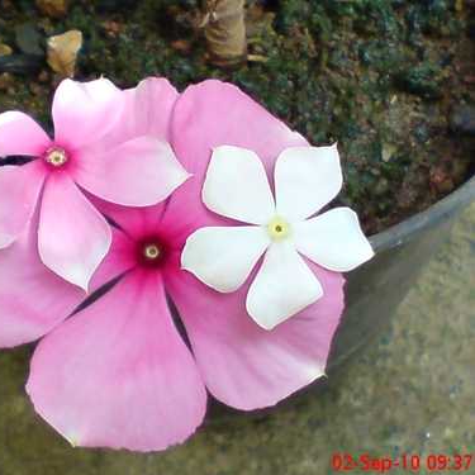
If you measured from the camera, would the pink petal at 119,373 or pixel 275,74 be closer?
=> Pretty sure it's the pink petal at 119,373.
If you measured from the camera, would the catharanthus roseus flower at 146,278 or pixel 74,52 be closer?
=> Pretty sure it's the catharanthus roseus flower at 146,278.
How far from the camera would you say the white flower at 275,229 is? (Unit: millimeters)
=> It's roughly 118 millimeters from the lens.
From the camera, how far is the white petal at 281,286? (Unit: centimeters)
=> Its depth is about 11.6 centimeters.
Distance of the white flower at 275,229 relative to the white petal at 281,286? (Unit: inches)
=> The distance is about 0.3 inches.
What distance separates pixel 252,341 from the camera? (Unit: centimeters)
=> Close to 12.0 centimeters.
